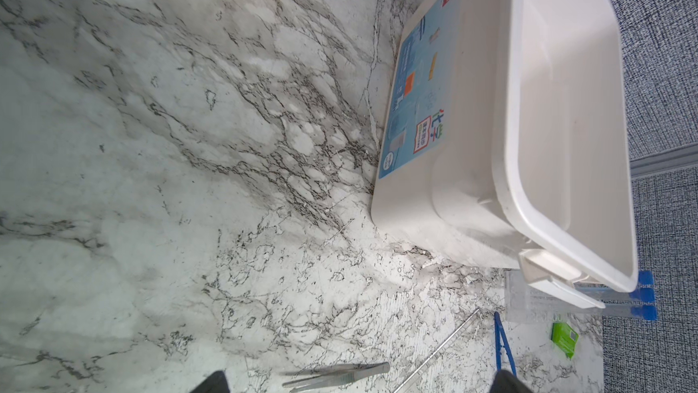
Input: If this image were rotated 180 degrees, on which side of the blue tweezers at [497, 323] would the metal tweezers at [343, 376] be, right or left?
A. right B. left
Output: A. right
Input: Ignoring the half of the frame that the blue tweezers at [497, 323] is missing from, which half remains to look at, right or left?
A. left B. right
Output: B. right
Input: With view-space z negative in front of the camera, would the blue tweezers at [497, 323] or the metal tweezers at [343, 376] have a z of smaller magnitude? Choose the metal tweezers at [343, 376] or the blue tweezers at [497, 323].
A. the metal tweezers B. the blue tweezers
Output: A. the metal tweezers
